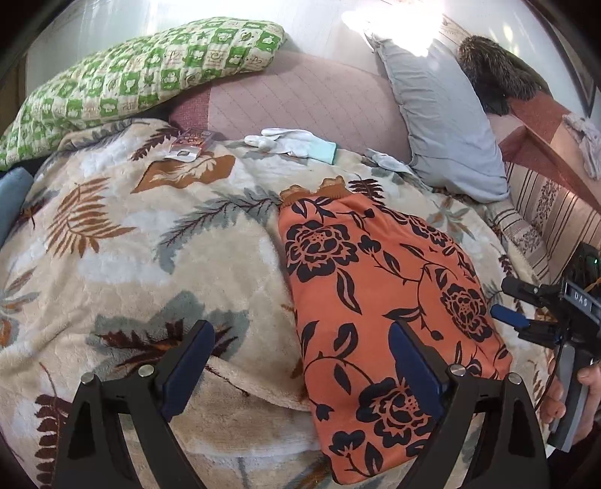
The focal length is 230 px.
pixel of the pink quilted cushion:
(301, 98)
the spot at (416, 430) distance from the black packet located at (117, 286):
no black packet in view
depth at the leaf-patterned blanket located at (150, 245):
20.8 centimetres
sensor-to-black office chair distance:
no black office chair in view
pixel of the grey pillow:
(443, 113)
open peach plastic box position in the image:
no open peach plastic box in this image
